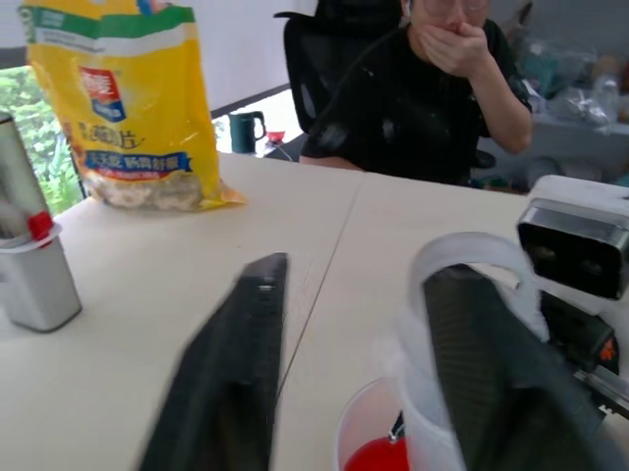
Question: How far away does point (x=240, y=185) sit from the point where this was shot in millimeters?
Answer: 627 mm.

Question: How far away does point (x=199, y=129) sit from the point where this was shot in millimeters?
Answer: 488 mm.

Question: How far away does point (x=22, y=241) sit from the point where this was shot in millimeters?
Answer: 299 mm.

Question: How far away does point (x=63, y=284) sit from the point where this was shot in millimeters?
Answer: 343 mm.

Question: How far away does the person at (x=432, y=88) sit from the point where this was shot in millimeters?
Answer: 864 mm.

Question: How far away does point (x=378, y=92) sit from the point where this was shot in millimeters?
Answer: 855 mm.

